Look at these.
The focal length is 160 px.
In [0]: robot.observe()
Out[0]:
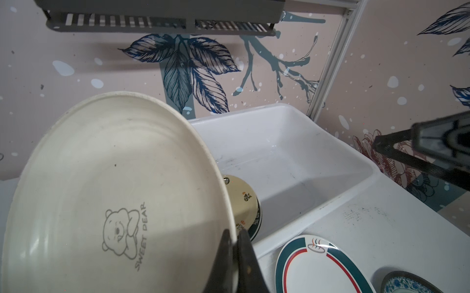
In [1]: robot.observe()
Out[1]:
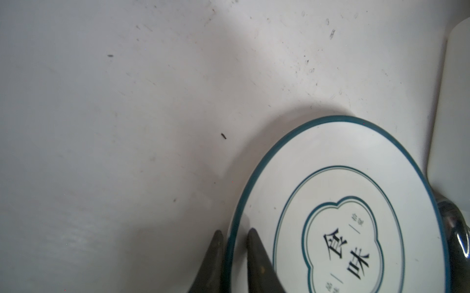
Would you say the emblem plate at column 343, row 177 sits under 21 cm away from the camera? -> yes
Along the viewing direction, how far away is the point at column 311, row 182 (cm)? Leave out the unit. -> 11.9
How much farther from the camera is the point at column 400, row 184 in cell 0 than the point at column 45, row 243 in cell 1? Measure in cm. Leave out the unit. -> 49.7
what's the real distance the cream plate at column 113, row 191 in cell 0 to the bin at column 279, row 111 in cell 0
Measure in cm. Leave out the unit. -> 47.8
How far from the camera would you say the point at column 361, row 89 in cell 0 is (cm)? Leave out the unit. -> 60.7
